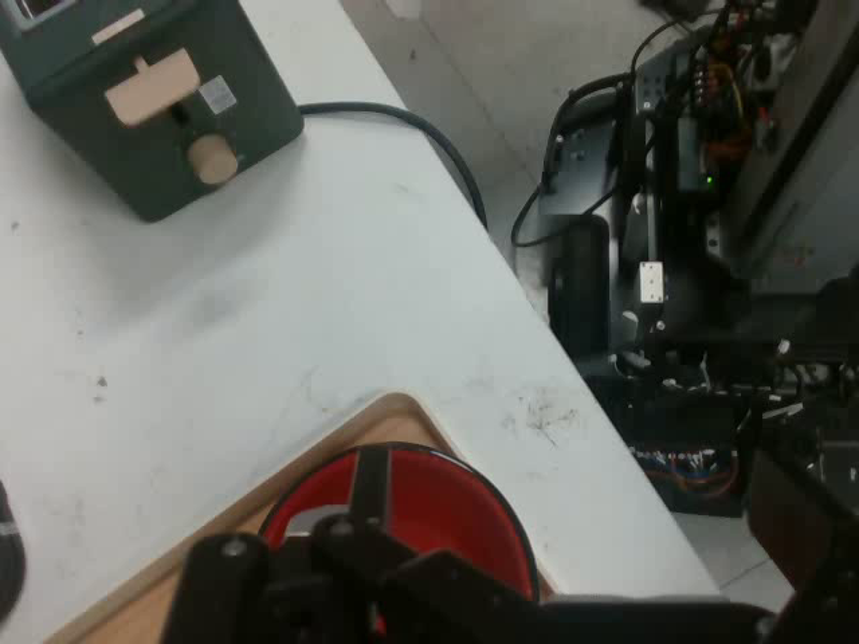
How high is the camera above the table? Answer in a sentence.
It's 504mm up.

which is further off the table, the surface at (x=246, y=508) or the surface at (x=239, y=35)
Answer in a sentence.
It's the surface at (x=239, y=35).

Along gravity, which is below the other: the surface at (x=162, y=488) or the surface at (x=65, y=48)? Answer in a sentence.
The surface at (x=162, y=488) is lower.

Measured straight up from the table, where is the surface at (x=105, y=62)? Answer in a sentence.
Its height is 153mm.

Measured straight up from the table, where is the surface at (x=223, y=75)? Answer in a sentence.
Its height is 99mm.

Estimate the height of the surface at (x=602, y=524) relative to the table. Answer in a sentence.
It's 0mm up.

